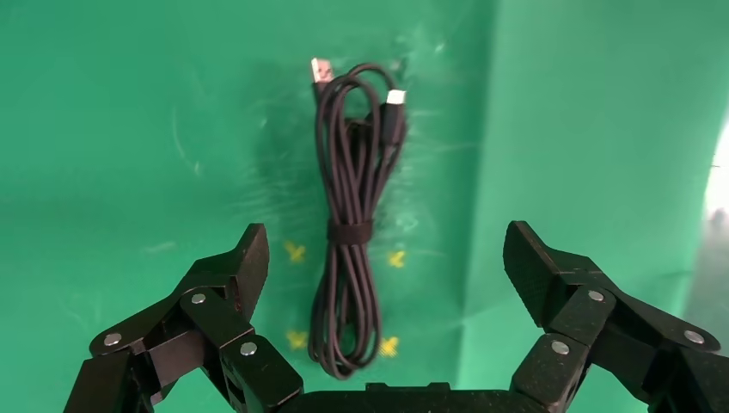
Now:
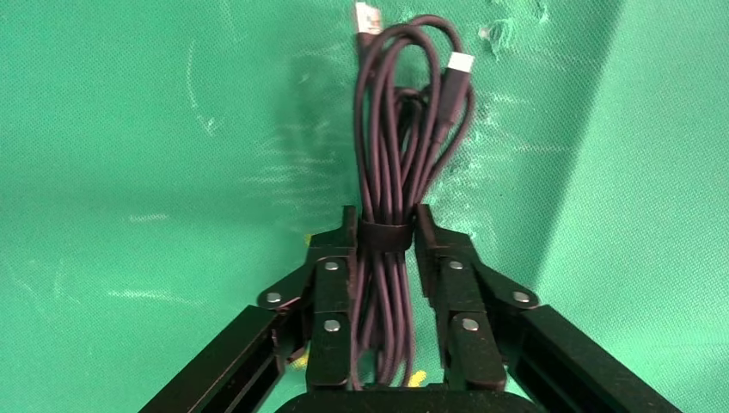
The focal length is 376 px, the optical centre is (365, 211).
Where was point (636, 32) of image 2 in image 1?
[511, 47]
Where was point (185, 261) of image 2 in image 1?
hidden
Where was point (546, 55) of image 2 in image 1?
[446, 74]
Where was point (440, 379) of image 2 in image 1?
[411, 342]
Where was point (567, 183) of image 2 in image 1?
[482, 170]
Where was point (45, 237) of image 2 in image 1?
[81, 273]
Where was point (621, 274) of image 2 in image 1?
hidden
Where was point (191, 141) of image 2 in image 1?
[184, 182]
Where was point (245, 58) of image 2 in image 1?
[216, 112]
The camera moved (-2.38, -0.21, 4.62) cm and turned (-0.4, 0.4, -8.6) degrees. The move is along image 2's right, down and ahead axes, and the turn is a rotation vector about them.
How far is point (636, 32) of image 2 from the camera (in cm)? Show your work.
In image 1: (511, 47)
Lens distortion: small
Without the rotation = (511, 47) rotated by (0.4, -0.4, 8.6) degrees = (531, 68)
Disparity in x = 531 − 636 = -105 px
Pixels from centre = 531 − 365 = 166 px
Depth = (focal length × move right − pixels from centre × move ahead) ÷ disparity = (376 × (-2.38) − 166 × 4.62) ÷ (-105) = (-894.88 − 766.92) ÷ (-105) = -1661.8 ÷ (-105) = 15.8 cm
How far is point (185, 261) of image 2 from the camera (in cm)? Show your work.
In image 1: hidden, so can't triangulate
Depth by eye ≈ 18.4 cm
